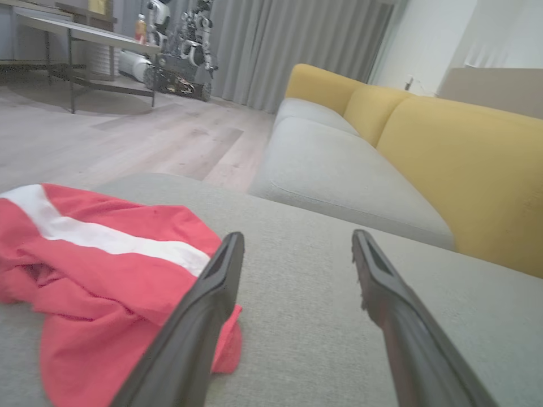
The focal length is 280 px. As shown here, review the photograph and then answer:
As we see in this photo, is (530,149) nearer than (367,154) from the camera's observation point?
Yes

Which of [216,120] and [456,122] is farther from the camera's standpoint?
[216,120]

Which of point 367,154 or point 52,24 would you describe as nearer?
point 367,154

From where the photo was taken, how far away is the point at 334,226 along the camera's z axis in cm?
46.4

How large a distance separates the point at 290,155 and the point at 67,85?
231.3 centimetres

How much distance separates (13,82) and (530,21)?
315.5cm

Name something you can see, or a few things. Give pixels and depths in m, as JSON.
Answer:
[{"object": "yellow backrest", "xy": [500, 169], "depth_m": 0.665}]

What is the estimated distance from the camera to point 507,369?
254 mm

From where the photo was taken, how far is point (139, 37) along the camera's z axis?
197.7 centimetres

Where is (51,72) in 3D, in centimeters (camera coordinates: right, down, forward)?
(-163.1, -97.6, 216.3)

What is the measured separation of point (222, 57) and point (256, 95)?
591mm

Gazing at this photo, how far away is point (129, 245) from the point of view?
27.2 cm

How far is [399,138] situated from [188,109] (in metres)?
1.975

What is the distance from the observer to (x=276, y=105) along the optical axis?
12.039ft

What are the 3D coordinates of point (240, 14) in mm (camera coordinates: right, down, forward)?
(-351, -2190, 3288)

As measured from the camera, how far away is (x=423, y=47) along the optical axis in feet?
6.714

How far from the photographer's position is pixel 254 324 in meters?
0.249

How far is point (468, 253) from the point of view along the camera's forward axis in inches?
27.53
